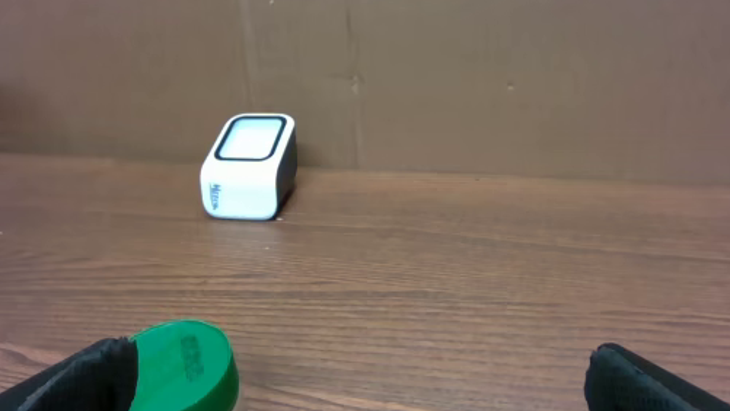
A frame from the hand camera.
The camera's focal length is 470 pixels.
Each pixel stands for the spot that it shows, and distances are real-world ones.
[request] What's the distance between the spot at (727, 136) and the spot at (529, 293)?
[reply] about 13.1 inches
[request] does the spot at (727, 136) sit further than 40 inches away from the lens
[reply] nope
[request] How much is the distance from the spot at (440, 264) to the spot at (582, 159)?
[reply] about 10.3 inches
